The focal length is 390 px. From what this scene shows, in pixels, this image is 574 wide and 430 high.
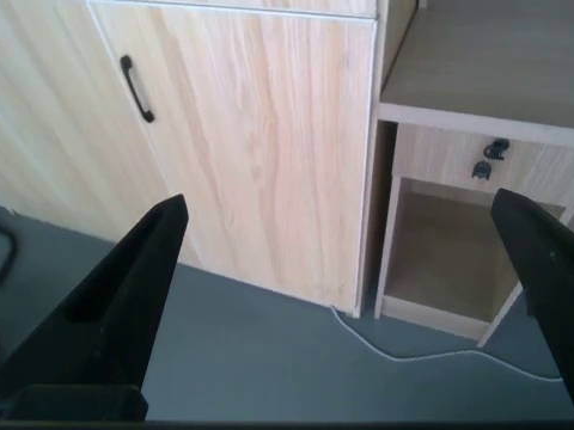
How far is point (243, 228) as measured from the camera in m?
0.840

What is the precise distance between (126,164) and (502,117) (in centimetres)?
68.6

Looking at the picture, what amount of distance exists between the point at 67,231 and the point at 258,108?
2.909ft

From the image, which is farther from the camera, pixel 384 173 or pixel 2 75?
pixel 2 75

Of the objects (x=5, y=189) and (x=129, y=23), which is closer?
(x=129, y=23)

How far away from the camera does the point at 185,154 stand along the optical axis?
0.732 meters

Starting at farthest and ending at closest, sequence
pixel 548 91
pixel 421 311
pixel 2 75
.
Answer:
pixel 421 311
pixel 2 75
pixel 548 91

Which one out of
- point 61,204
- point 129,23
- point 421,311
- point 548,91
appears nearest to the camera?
point 548,91

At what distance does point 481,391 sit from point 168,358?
0.747 meters

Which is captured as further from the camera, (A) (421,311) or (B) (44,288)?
(B) (44,288)

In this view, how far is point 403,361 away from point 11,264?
1112 millimetres

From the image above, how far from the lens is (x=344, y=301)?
920 millimetres

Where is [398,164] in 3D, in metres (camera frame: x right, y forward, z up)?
(0.175, 0.599, 0.078)

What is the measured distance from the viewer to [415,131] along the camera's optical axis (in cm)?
54.7

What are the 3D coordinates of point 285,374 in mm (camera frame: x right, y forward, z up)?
(0, 932, -380)

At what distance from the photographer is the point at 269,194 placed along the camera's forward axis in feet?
2.392

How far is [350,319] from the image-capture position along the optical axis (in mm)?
1003

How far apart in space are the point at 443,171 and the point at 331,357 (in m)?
0.565

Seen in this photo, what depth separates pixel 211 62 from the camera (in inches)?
22.34

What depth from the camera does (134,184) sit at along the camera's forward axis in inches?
34.05

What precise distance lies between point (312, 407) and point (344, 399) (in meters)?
0.076

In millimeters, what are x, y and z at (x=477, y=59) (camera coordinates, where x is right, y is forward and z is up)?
(283, 569, 230)

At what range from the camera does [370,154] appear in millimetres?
594
